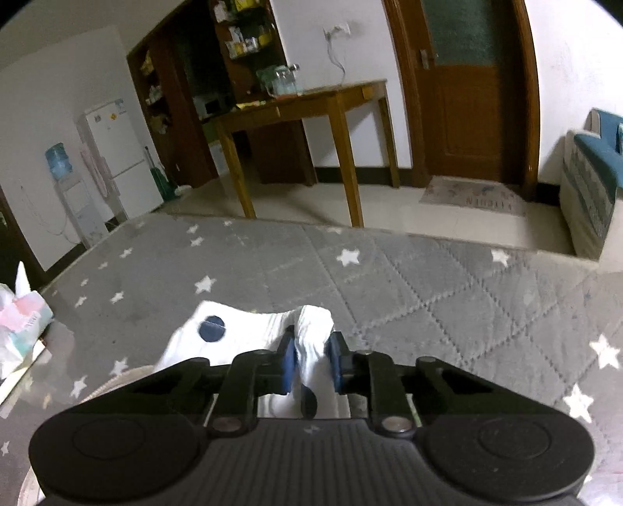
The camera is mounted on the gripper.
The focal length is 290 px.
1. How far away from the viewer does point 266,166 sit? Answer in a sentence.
The depth is 2481 mm.
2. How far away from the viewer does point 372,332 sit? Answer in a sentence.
The depth is 190 mm.
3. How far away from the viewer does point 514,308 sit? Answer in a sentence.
The depth is 169 mm.
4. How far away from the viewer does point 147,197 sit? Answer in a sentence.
The depth is 2825 mm.
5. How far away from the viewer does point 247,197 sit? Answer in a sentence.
The depth is 1701 mm.
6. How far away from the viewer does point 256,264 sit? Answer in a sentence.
The depth is 290 mm.
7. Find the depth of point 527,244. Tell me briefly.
1142 mm.
